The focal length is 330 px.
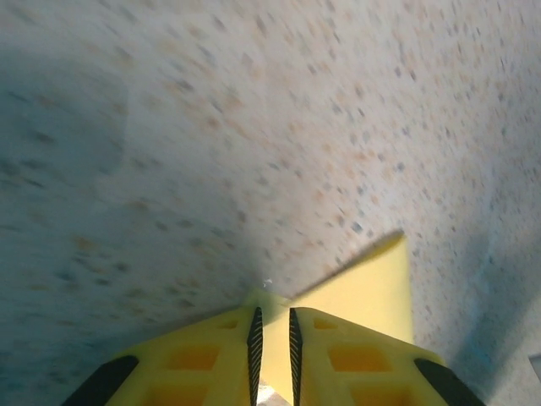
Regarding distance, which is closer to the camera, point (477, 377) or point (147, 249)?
point (147, 249)

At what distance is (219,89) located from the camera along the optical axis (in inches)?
2.98

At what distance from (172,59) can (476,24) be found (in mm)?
122

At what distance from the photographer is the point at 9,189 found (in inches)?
2.30

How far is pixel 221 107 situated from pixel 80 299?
0.052m

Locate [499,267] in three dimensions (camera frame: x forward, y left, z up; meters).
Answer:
(0.184, -0.129, -0.037)

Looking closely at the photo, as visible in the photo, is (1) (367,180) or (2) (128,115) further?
(1) (367,180)

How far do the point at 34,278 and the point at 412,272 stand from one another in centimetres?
12.8

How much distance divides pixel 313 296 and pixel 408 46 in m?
0.088

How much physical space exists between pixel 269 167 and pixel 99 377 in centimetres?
5.8

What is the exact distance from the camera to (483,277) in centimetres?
17.5

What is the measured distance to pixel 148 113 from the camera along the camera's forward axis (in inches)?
2.70

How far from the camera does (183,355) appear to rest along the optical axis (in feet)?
0.231

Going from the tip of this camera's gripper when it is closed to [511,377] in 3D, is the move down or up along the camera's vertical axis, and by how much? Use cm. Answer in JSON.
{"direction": "down", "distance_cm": 9.1}

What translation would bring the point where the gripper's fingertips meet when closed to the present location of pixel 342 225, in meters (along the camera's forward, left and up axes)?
(0.014, -0.022, 0.027)

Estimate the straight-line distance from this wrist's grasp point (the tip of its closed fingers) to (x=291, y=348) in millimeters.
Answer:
11

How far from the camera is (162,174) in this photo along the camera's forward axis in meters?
0.073

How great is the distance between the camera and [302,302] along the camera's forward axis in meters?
0.104

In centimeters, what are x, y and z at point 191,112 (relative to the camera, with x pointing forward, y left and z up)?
(7.3, 1.8, 2.0)

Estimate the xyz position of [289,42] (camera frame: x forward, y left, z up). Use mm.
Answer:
(83, -5, 41)

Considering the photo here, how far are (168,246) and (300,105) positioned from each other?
0.164 feet

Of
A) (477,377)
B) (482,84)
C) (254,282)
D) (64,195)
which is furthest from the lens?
(477,377)

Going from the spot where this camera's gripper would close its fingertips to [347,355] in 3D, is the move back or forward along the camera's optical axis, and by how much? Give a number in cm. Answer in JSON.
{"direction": "back", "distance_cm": 2.3}

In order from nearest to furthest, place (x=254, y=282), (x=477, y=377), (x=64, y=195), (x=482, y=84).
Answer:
(x=64, y=195), (x=254, y=282), (x=482, y=84), (x=477, y=377)

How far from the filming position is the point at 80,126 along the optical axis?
0.205 feet

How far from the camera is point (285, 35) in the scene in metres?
0.082
